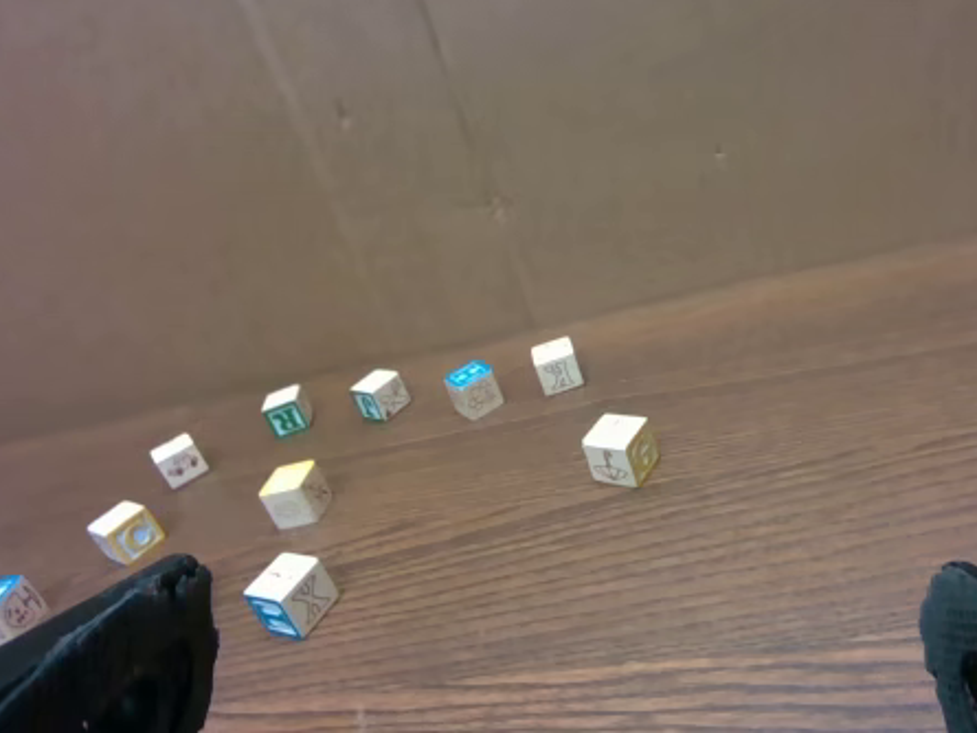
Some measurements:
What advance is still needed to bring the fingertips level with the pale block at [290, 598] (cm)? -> 20.7
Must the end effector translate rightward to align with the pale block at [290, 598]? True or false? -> false
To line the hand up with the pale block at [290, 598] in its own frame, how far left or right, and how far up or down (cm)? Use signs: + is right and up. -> -15.5, -20.8
